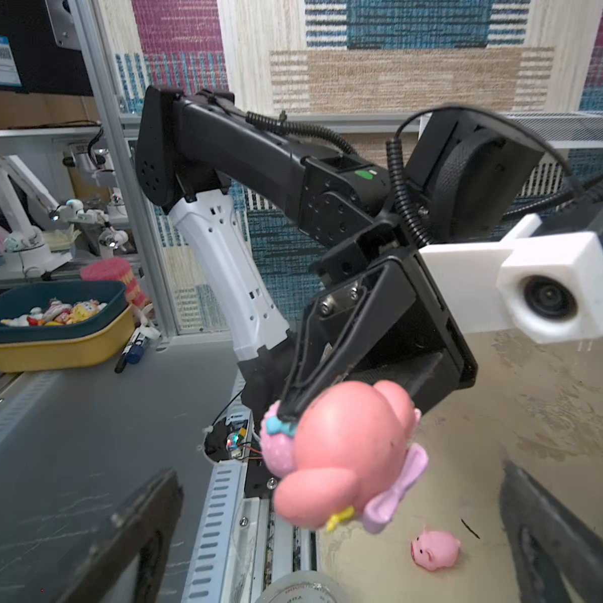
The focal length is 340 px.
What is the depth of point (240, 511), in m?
0.408
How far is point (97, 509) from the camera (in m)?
0.416
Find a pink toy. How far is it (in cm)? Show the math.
Location: (434, 549)
Edges: (410, 545), (458, 555)
Apparent size = √((458 - 410)² + (555 - 545)²) = 49 px
Actual size ≈ 4.7 cm
Distance = focal length · actual size / apparent size = 340 · 4.7 / 49 = 32.6 cm
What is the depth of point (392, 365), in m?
0.184
